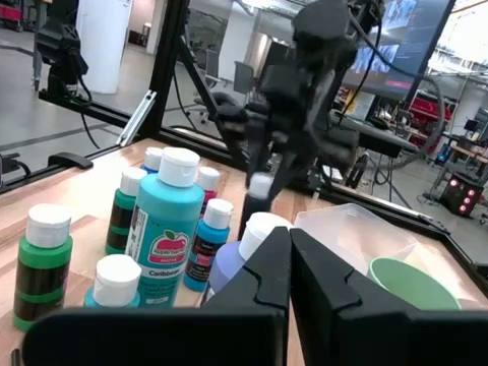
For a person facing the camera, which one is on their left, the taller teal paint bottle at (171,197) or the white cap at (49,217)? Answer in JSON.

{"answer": "the taller teal paint bottle"}

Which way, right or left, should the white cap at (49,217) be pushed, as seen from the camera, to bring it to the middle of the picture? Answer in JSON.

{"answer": "right"}

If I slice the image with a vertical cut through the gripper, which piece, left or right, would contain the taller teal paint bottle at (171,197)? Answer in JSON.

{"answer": "left"}

